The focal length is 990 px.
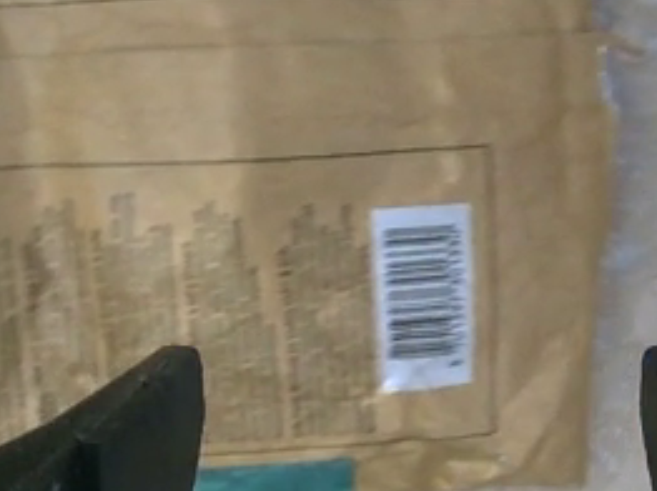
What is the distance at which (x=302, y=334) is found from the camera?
0.232m

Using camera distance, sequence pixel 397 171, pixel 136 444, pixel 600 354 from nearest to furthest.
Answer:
pixel 136 444
pixel 397 171
pixel 600 354

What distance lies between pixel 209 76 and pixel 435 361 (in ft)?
0.278

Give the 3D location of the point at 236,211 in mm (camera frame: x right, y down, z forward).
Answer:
(-20, -8, 225)

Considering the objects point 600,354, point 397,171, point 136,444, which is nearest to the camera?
point 136,444

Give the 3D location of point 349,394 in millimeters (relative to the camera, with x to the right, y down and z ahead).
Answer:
(5, 36, 237)

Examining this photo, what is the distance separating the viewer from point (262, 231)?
0.741 feet

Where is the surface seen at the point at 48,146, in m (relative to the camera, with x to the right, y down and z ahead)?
(-0.063, -0.022, 0.231)

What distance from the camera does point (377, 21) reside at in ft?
0.733

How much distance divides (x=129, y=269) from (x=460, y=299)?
7.7 centimetres

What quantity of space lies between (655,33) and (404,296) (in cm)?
9.9

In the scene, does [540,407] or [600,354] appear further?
[600,354]

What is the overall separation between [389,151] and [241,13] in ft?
0.146

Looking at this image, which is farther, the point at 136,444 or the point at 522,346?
the point at 522,346

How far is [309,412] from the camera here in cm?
23.8

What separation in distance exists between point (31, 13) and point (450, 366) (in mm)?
126

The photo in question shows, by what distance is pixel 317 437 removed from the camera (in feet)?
0.790

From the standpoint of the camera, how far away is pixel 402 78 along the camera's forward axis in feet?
0.736

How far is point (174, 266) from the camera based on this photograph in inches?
9.00

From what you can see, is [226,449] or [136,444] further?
[226,449]

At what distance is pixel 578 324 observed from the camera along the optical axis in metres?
0.241

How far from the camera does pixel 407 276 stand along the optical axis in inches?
9.05

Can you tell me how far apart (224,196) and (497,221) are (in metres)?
0.063
